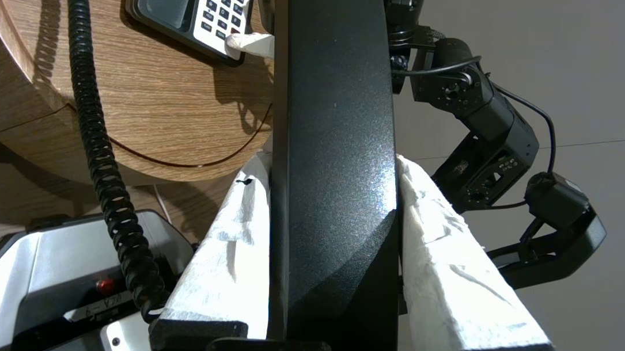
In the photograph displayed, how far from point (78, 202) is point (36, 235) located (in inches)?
13.14

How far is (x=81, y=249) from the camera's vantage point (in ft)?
2.09

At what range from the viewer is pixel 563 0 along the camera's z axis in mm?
794

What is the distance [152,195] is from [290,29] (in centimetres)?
107.9

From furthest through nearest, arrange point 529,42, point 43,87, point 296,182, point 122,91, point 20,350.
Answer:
point 529,42, point 20,350, point 122,91, point 43,87, point 296,182

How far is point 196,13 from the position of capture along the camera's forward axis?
16.63 inches

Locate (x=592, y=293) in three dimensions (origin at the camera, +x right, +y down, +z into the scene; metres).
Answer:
(0.590, 0.249, 0.797)

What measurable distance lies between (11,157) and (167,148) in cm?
59.7

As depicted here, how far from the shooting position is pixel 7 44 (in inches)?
11.32

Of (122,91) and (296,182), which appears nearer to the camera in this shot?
(296,182)

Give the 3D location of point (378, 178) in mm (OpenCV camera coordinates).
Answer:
(18, 1, 102)

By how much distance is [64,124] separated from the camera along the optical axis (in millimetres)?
322

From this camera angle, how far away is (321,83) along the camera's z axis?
10.6cm

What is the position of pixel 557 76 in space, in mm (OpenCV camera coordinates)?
(518, -210, 807)

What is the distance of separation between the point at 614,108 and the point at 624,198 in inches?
7.13

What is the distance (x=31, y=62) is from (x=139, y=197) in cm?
79.0

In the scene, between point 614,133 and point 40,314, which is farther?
point 614,133

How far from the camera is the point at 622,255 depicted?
768 mm

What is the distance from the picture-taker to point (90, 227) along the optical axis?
2.139 feet

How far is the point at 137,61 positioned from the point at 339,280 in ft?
1.28

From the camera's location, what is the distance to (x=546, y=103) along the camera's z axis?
0.82 metres

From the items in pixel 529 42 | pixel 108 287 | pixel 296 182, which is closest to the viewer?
pixel 296 182

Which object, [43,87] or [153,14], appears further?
[153,14]
